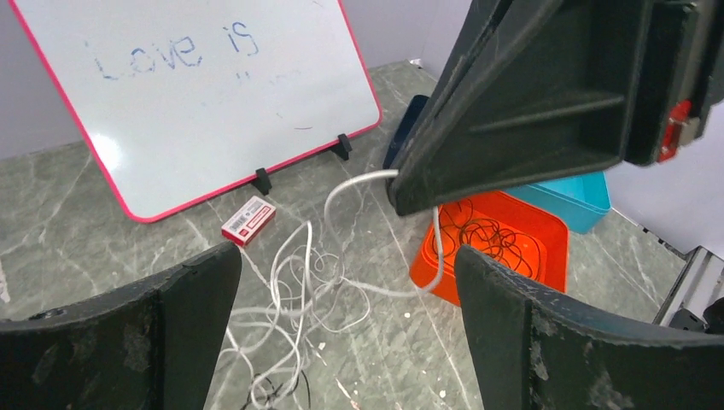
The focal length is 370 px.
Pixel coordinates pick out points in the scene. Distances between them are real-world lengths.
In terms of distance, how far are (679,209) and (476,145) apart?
753mm

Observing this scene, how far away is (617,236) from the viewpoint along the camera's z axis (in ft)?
2.073

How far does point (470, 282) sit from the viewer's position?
0.128m

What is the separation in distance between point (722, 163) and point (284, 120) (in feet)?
2.294

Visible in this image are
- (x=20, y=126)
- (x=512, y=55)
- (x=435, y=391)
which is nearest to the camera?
(x=512, y=55)

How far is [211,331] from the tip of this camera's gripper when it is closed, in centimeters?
5.7

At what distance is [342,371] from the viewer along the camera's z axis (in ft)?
1.293

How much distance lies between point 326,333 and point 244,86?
35.1 cm

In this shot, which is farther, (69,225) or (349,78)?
(349,78)

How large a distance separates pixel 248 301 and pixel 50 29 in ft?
1.220

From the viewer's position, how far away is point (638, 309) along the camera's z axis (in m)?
0.534

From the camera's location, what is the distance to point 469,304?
0.130 m

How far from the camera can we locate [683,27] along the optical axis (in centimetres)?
9.8

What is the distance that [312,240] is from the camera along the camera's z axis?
1.633 ft

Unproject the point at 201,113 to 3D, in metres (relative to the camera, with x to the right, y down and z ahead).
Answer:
(-0.212, -0.125, 0.486)

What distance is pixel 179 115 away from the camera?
0.471m

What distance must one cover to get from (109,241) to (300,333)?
0.256 metres

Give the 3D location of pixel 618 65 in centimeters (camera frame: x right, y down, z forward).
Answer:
(7.8, -4.3, 11.1)

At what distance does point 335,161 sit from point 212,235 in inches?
9.10

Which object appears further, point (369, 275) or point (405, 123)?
point (405, 123)

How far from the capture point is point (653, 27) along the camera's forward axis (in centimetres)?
10.4

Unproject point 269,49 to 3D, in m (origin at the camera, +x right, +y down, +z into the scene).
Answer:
(-0.134, -0.231, 0.538)

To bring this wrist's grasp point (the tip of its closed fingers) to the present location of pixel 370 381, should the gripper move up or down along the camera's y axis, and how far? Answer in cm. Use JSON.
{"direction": "down", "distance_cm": 16.9}

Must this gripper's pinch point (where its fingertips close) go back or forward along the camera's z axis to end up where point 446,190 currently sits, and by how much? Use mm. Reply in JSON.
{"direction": "back", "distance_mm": 23}

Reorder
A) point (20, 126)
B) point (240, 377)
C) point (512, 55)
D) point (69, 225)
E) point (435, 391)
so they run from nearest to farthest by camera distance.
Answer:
point (512, 55)
point (240, 377)
point (435, 391)
point (69, 225)
point (20, 126)

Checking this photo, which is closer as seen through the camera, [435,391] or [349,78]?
[435,391]

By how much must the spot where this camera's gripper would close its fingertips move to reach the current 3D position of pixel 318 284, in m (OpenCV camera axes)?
(-0.047, 0.078, 0.307)
